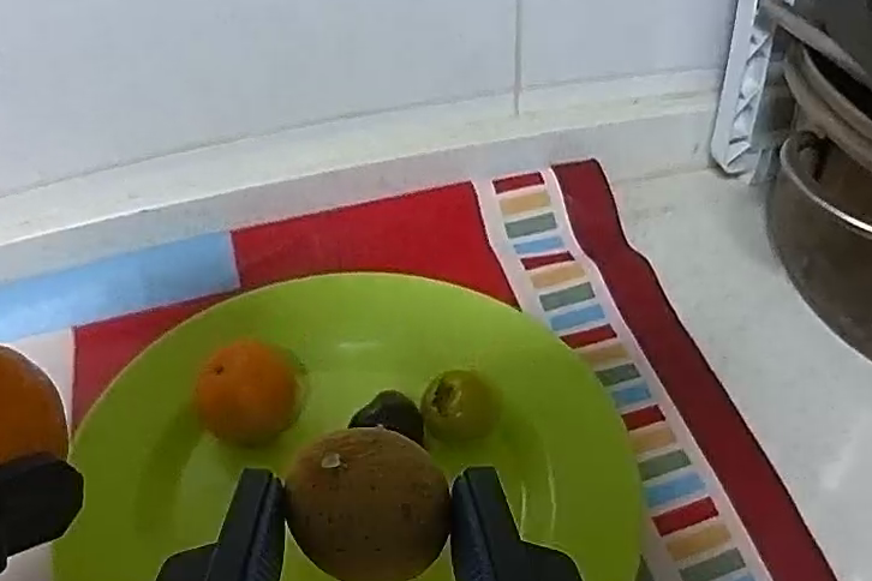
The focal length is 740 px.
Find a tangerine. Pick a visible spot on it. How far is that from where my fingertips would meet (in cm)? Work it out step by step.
Where the fingertips would meet: pixel (372, 494), depth ≈ 12.9 cm
Tangerine: pixel (249, 390), depth ≈ 27.8 cm
Ahead = object depth - fingertip depth = 27.8 - 12.9 = 14.9 cm
Right of the fingertips ≈ -4.6 cm
Down from the fingertips ≈ 0.2 cm
Straight-line distance = sqrt(ahead^2 + right^2 + down^2) = sqrt(14.9^2 + (-4.6)^2 + 0.2^2) = 15.6 cm
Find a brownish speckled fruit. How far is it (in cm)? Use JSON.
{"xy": [369, 507], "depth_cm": 11.2}
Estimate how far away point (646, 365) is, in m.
0.31
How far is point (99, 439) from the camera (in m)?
0.28
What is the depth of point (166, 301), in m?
0.36
